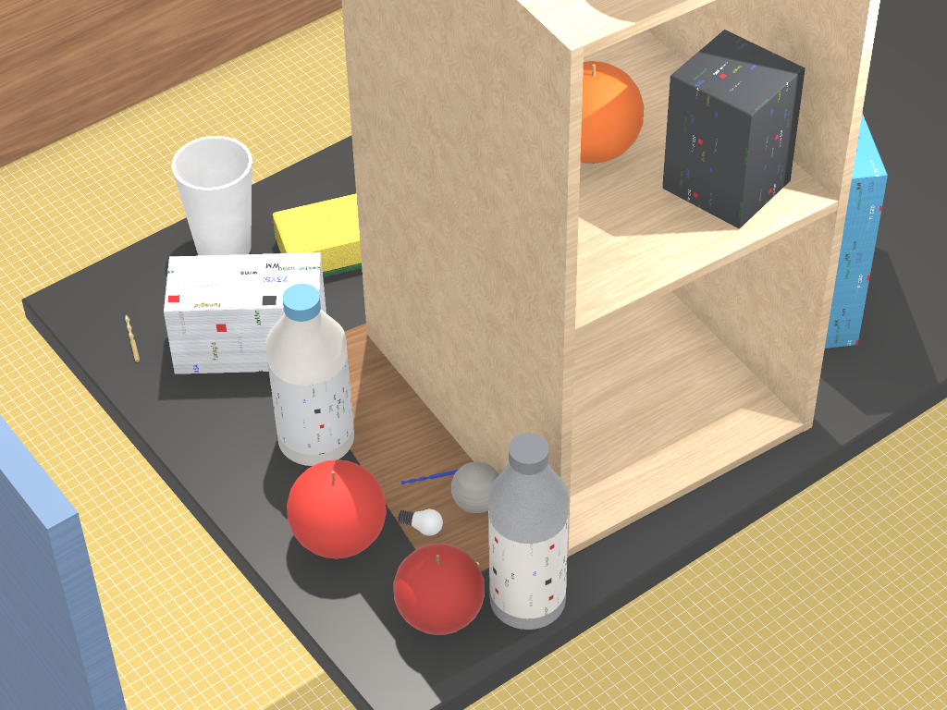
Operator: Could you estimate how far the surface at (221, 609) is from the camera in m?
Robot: 2.66 m.
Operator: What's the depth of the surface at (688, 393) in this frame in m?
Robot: 1.83 m.
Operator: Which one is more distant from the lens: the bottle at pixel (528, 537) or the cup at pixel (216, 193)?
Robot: The cup.
